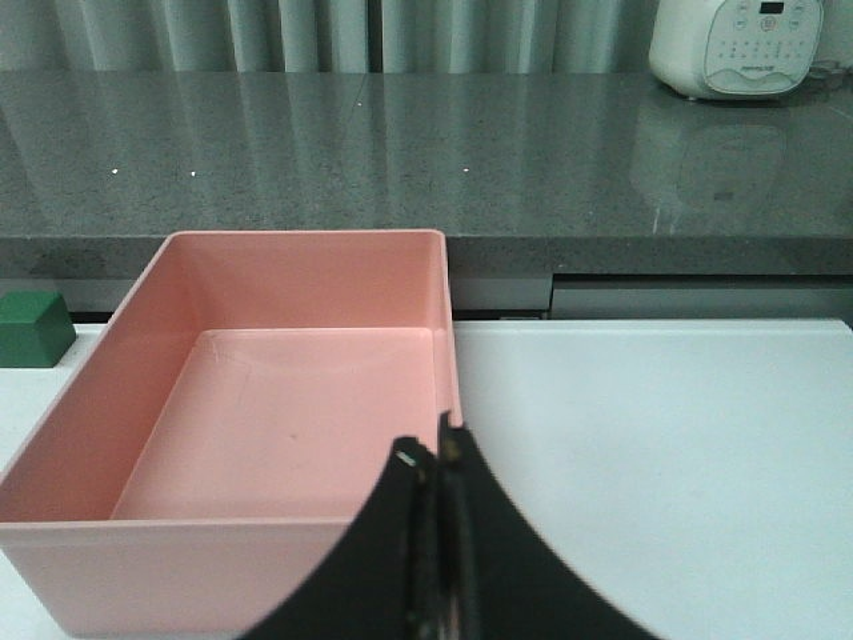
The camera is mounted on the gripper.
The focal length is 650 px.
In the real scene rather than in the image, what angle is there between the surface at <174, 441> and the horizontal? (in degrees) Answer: about 0°
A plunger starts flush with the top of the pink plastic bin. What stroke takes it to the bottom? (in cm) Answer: about 9.7cm
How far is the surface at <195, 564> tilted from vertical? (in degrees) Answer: about 4°
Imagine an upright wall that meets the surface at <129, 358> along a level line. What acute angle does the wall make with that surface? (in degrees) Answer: about 3°
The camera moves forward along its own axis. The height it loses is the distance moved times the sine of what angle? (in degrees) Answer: about 34°
